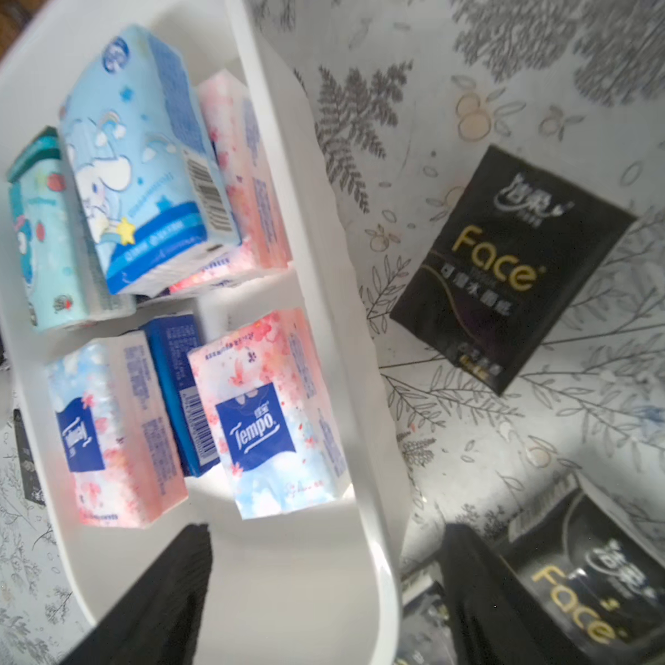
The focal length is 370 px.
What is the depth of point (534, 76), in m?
0.13
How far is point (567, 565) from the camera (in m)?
0.12
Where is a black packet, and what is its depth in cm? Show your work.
Location: (528, 234)
Endpoints: (445, 223), (567, 305)
Size in pixels = √((567 − 445)² + (305 − 223)²) = 147 px
True size ≈ 4.4 cm
Distance = focal length × true size / size in pixels = 370 × 4.4 / 147 = 11.1 cm
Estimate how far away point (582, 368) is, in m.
0.13
